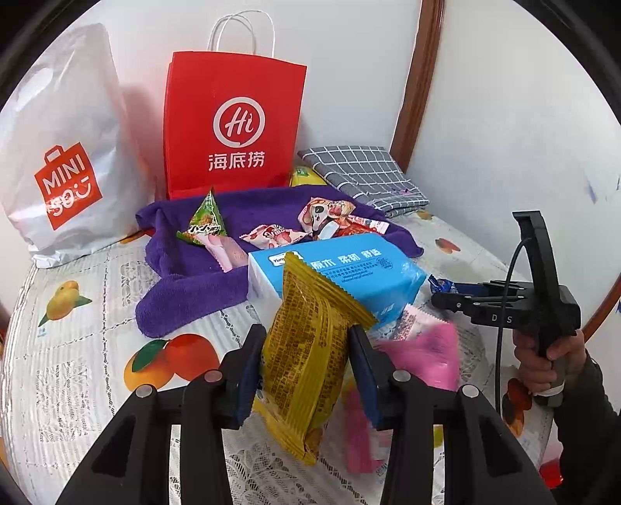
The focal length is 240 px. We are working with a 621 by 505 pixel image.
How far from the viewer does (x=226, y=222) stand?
343 mm

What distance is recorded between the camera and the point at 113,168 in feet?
0.675

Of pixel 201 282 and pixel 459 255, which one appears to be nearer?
pixel 201 282

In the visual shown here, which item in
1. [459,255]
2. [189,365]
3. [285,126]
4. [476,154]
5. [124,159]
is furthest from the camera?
[476,154]

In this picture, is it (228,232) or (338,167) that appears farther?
(338,167)

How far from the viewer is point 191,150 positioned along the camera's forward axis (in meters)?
0.292

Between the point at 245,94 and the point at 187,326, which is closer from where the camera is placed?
the point at 187,326

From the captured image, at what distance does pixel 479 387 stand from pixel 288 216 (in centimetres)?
36.0

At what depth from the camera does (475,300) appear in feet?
0.626

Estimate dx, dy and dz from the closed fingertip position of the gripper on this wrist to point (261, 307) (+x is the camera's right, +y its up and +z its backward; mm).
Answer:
(-38, 3, -69)

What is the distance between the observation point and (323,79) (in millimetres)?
423

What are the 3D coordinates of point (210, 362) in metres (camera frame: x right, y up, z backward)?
(-0.076, -0.073, -0.169)

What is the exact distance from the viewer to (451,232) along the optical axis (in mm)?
490

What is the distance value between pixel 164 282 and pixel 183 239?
113mm

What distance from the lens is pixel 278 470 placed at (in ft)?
0.364

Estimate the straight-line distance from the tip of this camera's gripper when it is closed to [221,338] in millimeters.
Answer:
96

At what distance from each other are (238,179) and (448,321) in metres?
0.374

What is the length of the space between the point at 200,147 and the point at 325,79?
1.168 feet

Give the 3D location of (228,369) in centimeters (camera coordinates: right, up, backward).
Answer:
(-2.7, -3.4, -7.4)

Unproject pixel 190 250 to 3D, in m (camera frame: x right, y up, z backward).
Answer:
(-0.144, 0.024, -0.272)

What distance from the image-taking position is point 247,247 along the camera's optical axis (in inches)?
11.73

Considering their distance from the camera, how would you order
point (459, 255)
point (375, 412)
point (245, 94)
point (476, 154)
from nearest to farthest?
point (375, 412) < point (245, 94) < point (459, 255) < point (476, 154)

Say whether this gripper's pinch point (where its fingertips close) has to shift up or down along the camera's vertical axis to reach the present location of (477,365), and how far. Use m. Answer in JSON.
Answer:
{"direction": "down", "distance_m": 0.066}

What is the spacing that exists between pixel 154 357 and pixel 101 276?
0.493 feet

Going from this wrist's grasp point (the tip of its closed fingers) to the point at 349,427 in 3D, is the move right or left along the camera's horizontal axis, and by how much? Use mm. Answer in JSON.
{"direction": "right", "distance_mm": 30}

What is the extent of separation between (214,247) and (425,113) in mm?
774

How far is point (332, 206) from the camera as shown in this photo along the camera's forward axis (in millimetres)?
296
